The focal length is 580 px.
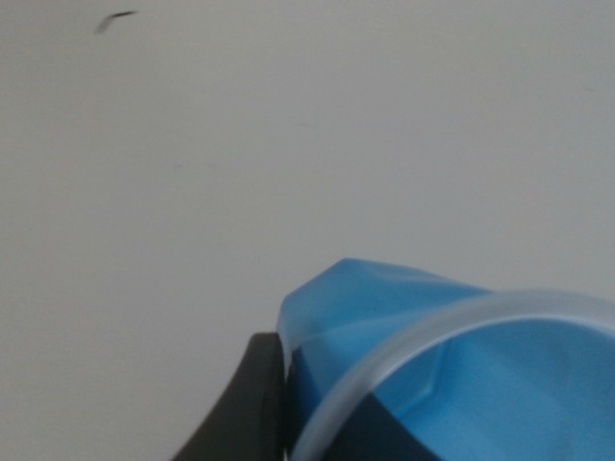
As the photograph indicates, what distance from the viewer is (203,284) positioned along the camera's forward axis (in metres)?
0.240

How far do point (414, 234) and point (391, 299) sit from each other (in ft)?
0.107

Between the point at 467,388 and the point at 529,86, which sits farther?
the point at 529,86

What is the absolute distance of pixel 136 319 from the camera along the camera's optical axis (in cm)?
23.9

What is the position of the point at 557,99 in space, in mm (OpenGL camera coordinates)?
(101, 53, -243)

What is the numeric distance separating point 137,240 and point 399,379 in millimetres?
125

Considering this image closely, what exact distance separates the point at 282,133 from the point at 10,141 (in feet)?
0.368

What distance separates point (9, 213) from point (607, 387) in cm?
23.4

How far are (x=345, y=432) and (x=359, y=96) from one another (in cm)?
17.5

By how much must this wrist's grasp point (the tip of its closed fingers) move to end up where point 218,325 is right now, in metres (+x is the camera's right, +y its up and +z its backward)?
(-0.035, -0.009, -0.121)

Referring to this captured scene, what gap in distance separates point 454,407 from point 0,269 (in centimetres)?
18.5

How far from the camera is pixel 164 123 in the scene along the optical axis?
0.237m

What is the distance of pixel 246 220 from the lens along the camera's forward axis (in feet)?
0.786

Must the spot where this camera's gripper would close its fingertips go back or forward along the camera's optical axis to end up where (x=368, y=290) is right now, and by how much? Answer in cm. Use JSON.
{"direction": "forward", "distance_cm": 10.9}

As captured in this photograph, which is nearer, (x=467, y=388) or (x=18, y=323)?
(x=467, y=388)

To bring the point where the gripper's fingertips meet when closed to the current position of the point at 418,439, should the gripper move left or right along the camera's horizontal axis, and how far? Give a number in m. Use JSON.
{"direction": "right", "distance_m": 0.017}

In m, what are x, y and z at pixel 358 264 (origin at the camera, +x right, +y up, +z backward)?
(0.021, -0.014, -0.241)

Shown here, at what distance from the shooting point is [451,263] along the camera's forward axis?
244 mm

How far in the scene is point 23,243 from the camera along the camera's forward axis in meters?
0.236

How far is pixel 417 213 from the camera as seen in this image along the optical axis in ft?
0.796

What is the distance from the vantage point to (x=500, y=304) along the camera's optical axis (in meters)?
0.238

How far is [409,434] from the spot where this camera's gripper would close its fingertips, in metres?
0.043

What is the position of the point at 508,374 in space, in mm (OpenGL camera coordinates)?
(59, -42, -175)

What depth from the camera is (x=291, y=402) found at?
10.1 centimetres

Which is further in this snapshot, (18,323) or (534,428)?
(18,323)
